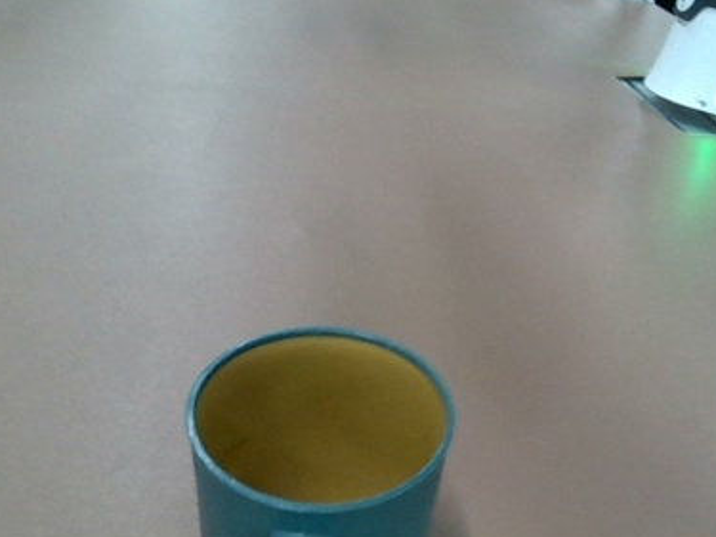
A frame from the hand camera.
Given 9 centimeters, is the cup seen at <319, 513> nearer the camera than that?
no

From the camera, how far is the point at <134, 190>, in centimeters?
~55.6 centimeters

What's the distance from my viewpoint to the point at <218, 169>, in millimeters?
~602 millimeters

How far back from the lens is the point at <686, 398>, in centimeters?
~39.4 centimeters

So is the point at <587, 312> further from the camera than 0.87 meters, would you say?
no

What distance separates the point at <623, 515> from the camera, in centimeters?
~31.9 centimeters

